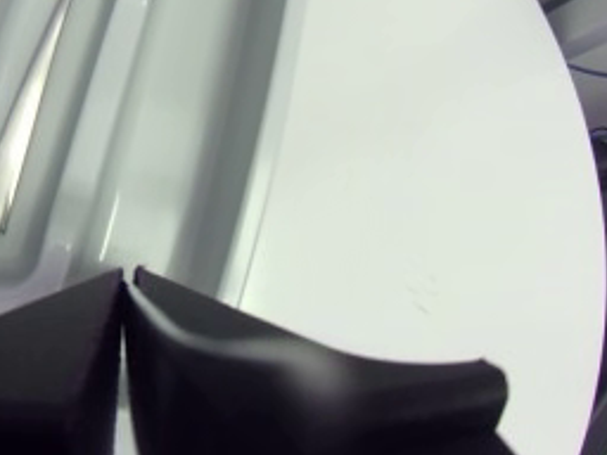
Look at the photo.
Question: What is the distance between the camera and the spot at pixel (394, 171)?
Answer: 28.4 cm

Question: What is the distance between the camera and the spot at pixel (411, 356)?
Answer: 28.5 cm

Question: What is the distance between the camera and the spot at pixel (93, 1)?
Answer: 21.5 cm

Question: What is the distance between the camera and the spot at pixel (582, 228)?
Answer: 34.9 cm

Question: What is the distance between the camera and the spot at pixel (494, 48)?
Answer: 32.3 cm

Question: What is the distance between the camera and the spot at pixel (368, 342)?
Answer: 27.4 cm

